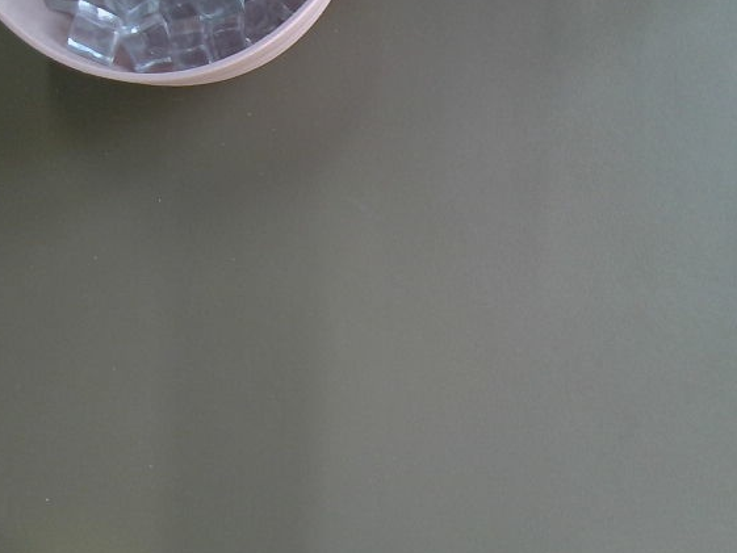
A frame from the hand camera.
Say which is more distant from the camera: point (322, 79) or point (183, 32).
A. point (322, 79) B. point (183, 32)
A.
Work out how far point (397, 191) is from the camera's viewpoint.
A. 75.0 cm B. 36.3 cm
B.
Please report the distance between the lens and point (139, 192).
A. 18.3 cm B. 75.3 cm C. 37.1 cm
C.
How far does point (113, 360) lie from the point of view of this shot?
A. 71.7 cm B. 37.8 cm C. 136.3 cm
B.
